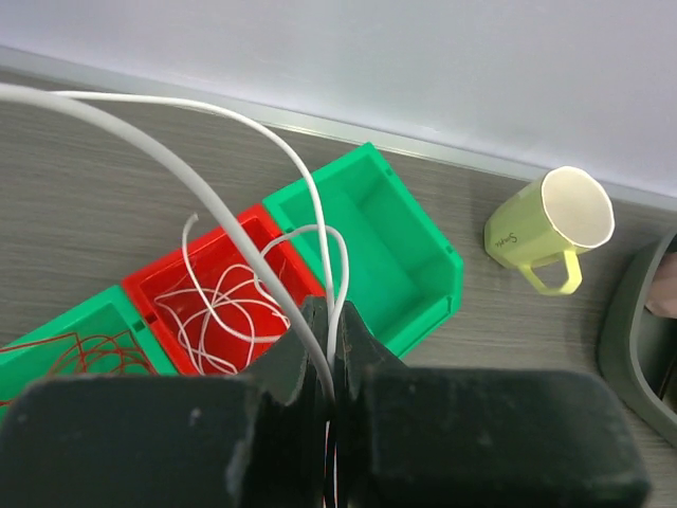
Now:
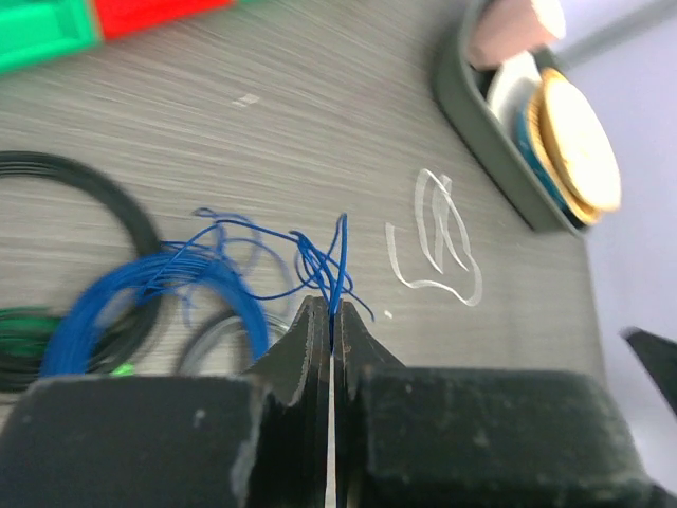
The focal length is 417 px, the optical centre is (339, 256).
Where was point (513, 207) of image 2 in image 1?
out of view
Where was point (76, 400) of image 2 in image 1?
on the gripper
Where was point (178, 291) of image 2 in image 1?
out of view
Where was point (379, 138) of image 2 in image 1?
hidden
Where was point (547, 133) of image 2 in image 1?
out of view
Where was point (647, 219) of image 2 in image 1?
out of view
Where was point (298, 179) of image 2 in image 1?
out of view
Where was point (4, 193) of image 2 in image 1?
out of view
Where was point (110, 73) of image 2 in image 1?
hidden
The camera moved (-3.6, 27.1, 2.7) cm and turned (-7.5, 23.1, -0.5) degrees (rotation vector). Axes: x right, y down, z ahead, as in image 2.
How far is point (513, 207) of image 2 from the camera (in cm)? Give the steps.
Same point in image 1: out of view, so can't triangulate
Depth by eye ≈ 60.7 cm
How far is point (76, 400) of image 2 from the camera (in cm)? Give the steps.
Same point in image 1: it moves with the camera, so can't triangulate
Depth by eye ≈ 3.2 cm
